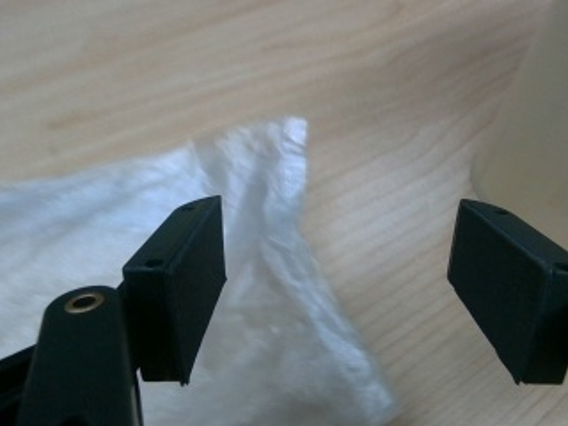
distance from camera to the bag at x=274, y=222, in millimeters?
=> About 158 millimeters.
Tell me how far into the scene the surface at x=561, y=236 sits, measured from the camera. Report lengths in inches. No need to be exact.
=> About 5 inches.
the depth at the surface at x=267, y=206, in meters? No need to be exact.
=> About 0.16 meters.
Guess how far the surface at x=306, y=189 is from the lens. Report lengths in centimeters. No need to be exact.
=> About 17 centimeters.
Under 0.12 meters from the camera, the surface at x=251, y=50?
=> No.
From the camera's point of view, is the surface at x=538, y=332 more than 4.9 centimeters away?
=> Yes.
